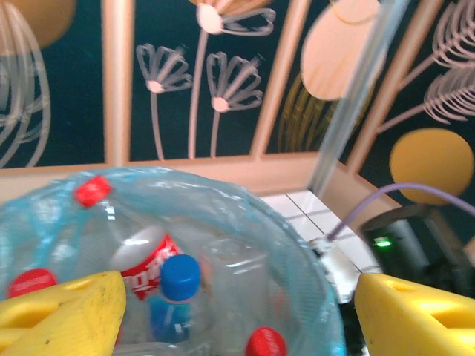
- In relation to the light-blue bag located at (33, 219), is the red cap located at (266, 341) right or left in the image? Format: JSON
- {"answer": "right"}
- If someone slid the light-blue bag located at (33, 219) over to the red cap located at (266, 341), would it travel up or down in the frame? Format: JSON
- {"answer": "down"}
